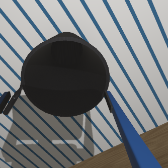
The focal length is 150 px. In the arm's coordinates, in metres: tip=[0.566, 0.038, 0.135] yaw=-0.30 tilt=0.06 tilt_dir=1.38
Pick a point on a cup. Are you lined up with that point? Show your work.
Cup: pixel (65, 76)
Where the gripper would land: (62, 57)
Offset right in the image ≈ 0.004 m
Offset up in the image ≈ -0.017 m
Image right, in the arm's axes = (cos(yaw), sin(yaw)) = (cos(-0.30), sin(-0.30)) = (0.955, -0.296)
Image up, in the arm's axes = (-sin(yaw), cos(yaw)) = (0.296, 0.955)
Move = offset right × image right + offset up × image up = 0.004 × (0.955, -0.296) + (-0.017) × (0.296, 0.955) = (-0.001, -0.017) m
New position = tip + move = (0.566, 0.038) + (-0.001, -0.017) = (0.565, 0.021) m
Distance to move = √((-0.001)² + (-0.017)²) = 0.017 m
Lined up (within 0.02 m)? 0.017 < 0.02, so yes
